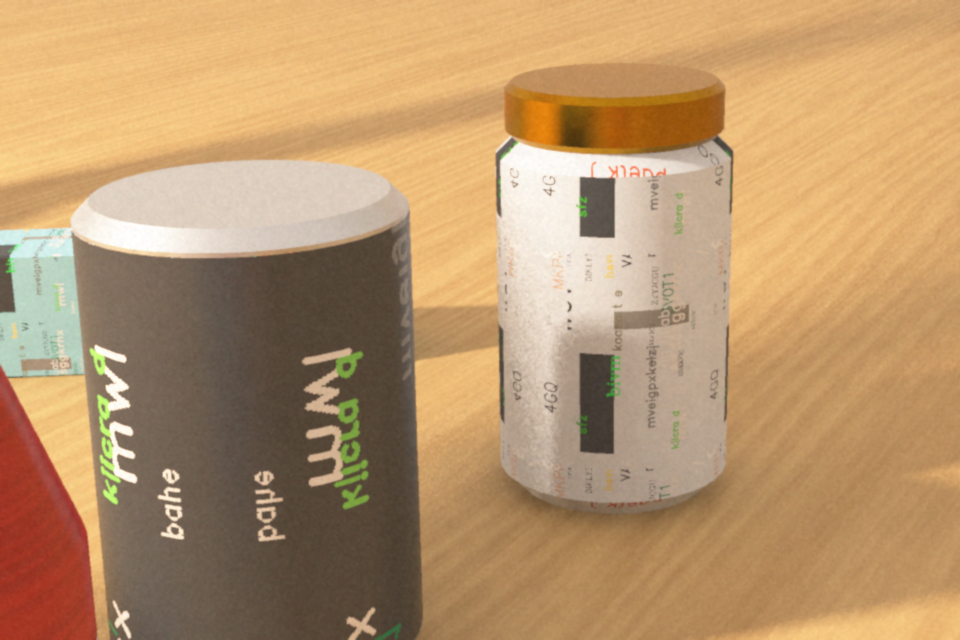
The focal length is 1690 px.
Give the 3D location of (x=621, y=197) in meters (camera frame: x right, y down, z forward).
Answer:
(0.037, -0.032, 0.438)

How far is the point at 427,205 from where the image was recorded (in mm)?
824

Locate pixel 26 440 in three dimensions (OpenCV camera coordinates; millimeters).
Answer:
(-56, 15, 208)

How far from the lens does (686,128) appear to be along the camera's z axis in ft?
1.45

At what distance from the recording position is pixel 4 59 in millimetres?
1309

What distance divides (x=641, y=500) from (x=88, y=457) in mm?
174

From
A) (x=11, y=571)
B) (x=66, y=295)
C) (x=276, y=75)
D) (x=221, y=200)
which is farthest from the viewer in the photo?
(x=276, y=75)

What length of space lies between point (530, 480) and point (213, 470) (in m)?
0.14

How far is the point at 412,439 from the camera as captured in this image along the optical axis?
38.2cm

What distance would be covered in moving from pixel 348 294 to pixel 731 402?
233mm

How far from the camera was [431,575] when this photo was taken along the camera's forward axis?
1.433 feet

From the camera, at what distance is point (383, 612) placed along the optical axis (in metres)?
0.38

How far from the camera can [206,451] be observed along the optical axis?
1.152 feet

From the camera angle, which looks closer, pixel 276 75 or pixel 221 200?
pixel 221 200

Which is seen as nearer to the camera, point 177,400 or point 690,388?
point 177,400

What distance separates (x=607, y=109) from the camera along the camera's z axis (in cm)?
43.4

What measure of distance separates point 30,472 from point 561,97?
0.26m
